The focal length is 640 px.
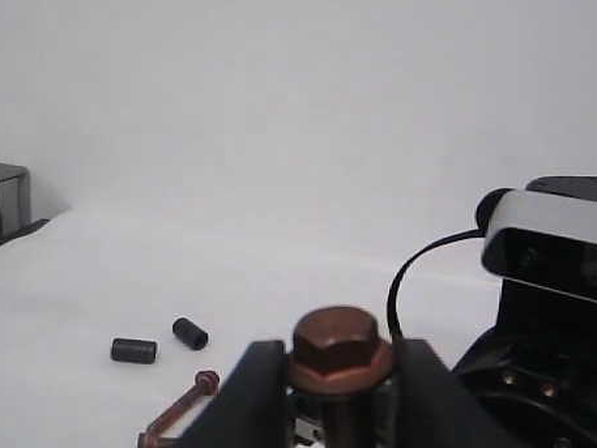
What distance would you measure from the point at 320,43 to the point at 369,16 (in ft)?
0.216

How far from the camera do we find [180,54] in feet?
2.678

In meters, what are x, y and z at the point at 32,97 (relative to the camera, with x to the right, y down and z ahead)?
(-0.353, -0.169, 0.878)

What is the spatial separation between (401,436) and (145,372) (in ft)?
1.512

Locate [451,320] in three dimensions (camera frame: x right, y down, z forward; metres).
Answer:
(0.163, 0.103, 0.684)

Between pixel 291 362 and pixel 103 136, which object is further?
pixel 103 136

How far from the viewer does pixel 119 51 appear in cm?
83.3

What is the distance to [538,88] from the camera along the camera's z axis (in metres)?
0.734

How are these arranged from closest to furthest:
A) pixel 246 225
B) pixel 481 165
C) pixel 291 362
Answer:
1. pixel 291 362
2. pixel 481 165
3. pixel 246 225

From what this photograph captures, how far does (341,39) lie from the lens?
2.522ft

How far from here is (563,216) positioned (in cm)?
19.8

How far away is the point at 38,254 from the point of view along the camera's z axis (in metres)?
0.755

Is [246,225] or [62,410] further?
[246,225]

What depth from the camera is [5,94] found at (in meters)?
0.885

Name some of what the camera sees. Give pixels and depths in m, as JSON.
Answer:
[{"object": "bolt", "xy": [178, 406], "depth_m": 0.479}]

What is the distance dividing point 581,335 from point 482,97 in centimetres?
57.9

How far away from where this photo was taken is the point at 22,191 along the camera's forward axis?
2.953 ft

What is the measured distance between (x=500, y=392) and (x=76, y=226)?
2.432ft
